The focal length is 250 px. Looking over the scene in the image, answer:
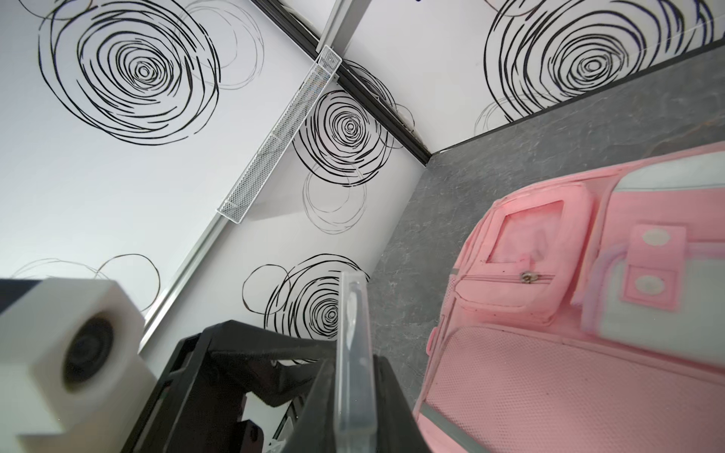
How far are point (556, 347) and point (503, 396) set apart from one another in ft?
0.173

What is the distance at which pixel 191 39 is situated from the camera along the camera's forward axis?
0.588 m

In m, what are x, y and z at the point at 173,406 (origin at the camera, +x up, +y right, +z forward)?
(-0.075, -0.080, 0.112)

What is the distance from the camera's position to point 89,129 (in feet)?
1.688

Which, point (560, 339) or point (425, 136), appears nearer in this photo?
point (560, 339)

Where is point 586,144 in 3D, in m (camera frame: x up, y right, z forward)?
(0.113, 0.348, 0.377)

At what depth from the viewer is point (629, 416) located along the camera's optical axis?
13.7 cm

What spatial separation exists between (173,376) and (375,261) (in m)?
0.659

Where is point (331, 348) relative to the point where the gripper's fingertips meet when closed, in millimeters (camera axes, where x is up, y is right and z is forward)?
(-12, -11, 42)

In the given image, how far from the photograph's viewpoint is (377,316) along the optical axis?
566 mm

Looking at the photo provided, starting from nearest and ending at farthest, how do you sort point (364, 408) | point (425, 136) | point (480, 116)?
point (364, 408) → point (480, 116) → point (425, 136)

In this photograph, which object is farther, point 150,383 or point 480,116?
point 480,116

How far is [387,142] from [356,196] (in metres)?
0.198

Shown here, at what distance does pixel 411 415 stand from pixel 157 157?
0.691 metres

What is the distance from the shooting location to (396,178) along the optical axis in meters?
0.799

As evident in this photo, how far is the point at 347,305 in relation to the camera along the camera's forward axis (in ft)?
0.298

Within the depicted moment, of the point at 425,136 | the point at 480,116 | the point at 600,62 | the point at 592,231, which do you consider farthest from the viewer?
the point at 425,136

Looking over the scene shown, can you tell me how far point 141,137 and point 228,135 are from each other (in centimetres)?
17.2

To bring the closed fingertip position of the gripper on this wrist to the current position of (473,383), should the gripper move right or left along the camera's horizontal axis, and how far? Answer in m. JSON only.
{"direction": "right", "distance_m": 0.107}

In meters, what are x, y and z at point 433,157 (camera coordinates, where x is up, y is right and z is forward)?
(0.189, 0.237, 0.757)

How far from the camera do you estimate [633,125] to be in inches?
13.26

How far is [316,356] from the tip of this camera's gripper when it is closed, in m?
0.048

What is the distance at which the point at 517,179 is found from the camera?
0.450 m

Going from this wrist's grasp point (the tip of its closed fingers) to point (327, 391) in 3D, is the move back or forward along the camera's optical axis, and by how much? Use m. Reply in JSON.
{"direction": "back", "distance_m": 0.021}

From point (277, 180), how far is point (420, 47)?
0.447m

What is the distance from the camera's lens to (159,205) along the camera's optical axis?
21.91 inches

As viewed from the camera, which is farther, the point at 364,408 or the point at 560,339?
the point at 560,339
